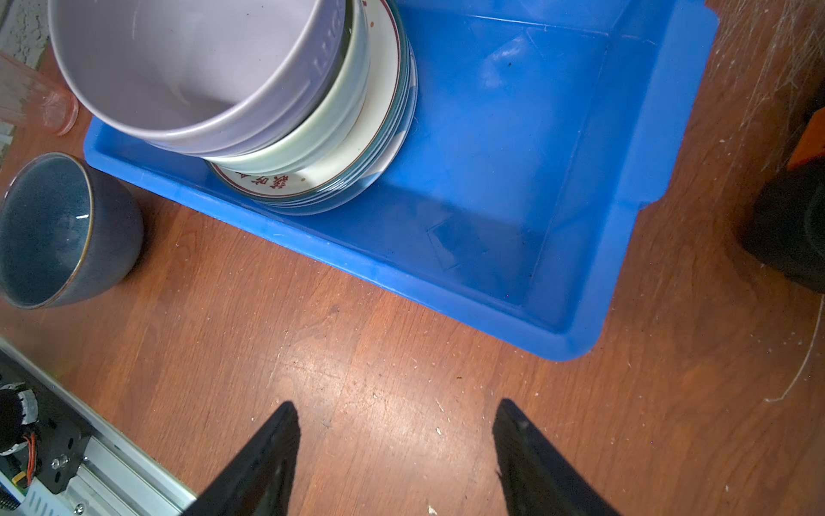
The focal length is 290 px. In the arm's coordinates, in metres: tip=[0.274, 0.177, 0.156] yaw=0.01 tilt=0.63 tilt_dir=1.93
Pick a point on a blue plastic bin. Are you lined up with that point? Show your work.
Blue plastic bin: at (491, 226)
Spot straight below the gripper: (437, 339)
Offset right in the picture ≈ 0.046 m
Offset up in the picture ≈ 0.085 m
Picture right, in the arm's axes = (cos(yaw), sin(yaw)) = (cos(0.01), sin(0.01)) = (1.000, 0.010)
Picture up, in the arm's axes = (-sin(yaw), cos(yaw)) = (-0.010, 1.000)
Move = offset right · picture right + offset up · picture up = 0.046 · (1.000, 0.010) + 0.085 · (-0.010, 1.000) = (0.045, 0.085) m
Target = tip + move = (0.274, 0.177) + (0.045, 0.085) = (0.319, 0.262) m
Distance to move = √(0.045² + 0.085²) = 0.096 m
Lined up (within 0.02 m)? 0.096 ≥ 0.02, so no
